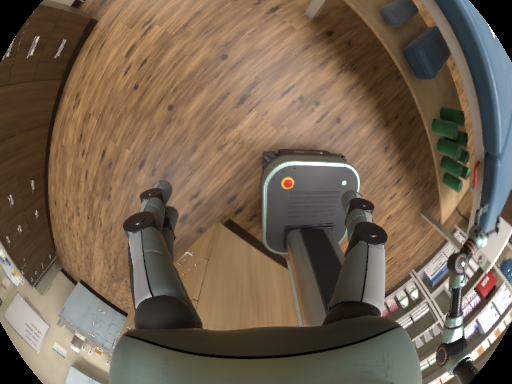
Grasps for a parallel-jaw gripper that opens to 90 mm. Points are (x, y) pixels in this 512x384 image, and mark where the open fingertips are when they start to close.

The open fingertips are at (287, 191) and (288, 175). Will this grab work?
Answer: Yes

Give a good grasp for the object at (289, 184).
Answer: [[287, 193], [288, 173]]

